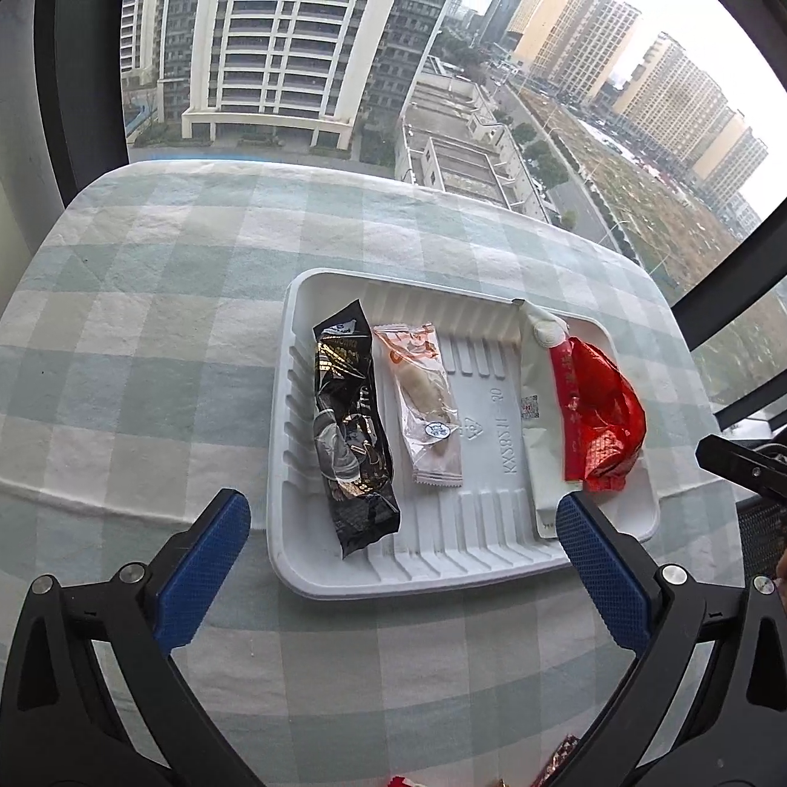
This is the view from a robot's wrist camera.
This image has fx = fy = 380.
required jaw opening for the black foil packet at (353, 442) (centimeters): 4
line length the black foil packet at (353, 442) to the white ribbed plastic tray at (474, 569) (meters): 0.09
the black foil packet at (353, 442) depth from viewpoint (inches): 7
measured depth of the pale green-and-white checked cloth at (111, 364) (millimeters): 194
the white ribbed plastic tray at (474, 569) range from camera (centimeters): 18
